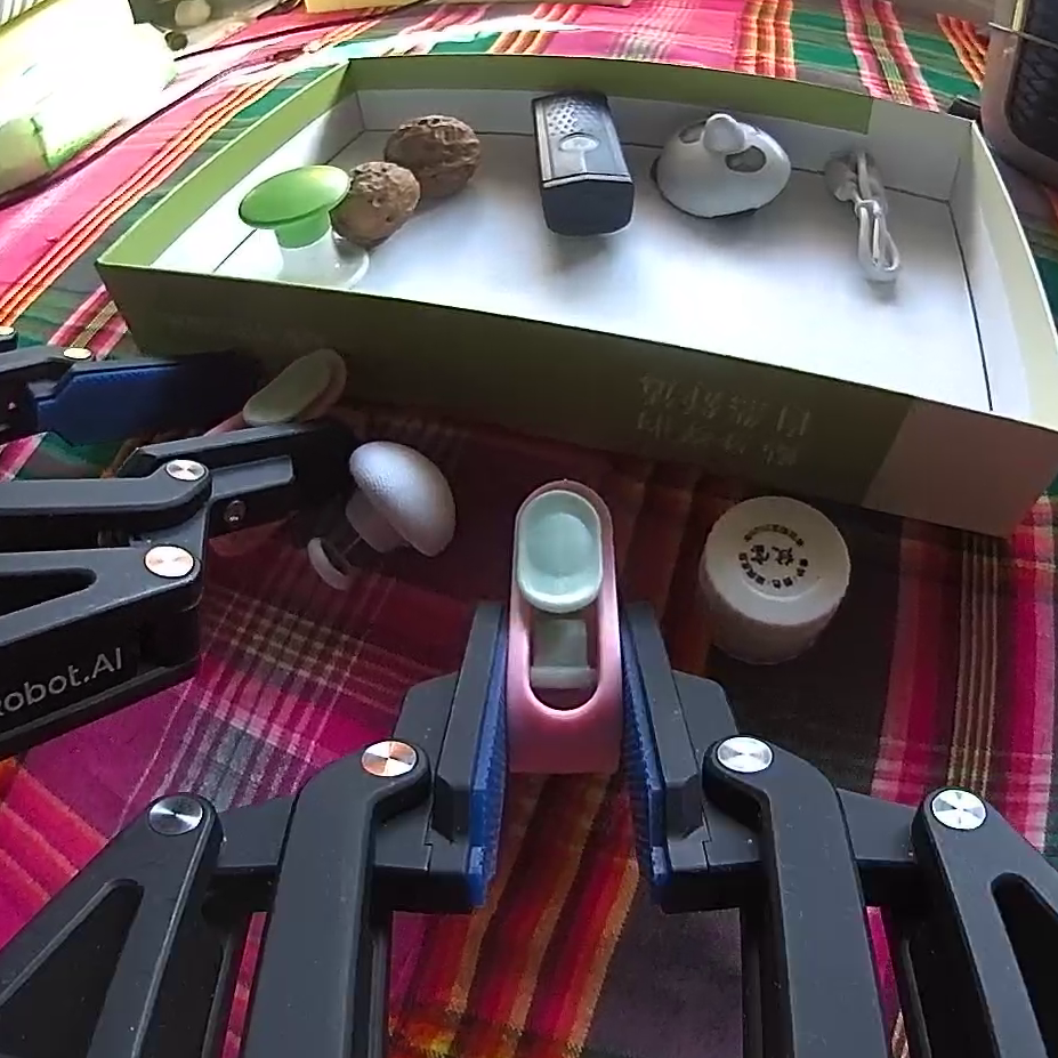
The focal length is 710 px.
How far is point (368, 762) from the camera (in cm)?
7.8
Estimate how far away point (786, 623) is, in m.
0.110
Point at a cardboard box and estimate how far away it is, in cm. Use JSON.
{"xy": [571, 326], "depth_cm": 12.8}
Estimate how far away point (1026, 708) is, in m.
0.111
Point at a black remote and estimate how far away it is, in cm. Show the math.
Pixel: (590, 193)
Endpoints: (539, 168), (625, 159)
Size in pixels = √((625 − 539)² + (168 − 159)²) = 86 px
Real size ≈ 2.5 cm
Depth = focal length × real size / size in pixels = 710 × 2.5 / 86 = 20.6 cm
